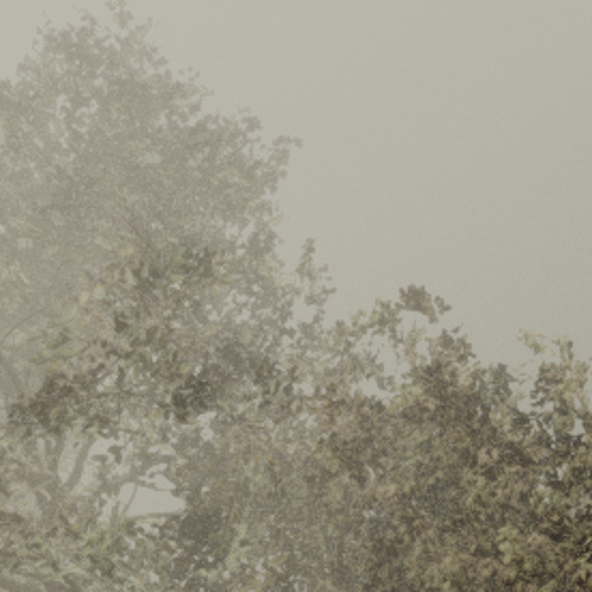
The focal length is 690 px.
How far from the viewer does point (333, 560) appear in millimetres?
10622

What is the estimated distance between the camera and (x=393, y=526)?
31.9 feet

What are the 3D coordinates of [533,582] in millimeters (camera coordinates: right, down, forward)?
(2676, 3186, 7482)

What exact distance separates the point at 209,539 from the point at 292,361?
320cm

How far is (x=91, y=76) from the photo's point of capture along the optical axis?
10.2 meters

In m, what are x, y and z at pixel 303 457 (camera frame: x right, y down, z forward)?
(0.21, 2.77, 11.92)

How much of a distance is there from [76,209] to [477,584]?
293 inches

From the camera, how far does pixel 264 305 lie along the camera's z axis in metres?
12.2

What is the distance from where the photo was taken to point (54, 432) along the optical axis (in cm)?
713

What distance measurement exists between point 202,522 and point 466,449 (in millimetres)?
3354

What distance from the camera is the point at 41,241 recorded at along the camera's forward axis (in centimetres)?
1111

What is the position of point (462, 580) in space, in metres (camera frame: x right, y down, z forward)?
(2.00, 3.33, 7.99)

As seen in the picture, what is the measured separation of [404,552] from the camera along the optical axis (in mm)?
9181

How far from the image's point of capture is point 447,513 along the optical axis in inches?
343

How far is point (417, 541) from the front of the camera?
8515 mm

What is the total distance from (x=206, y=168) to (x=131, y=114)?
1.41 m
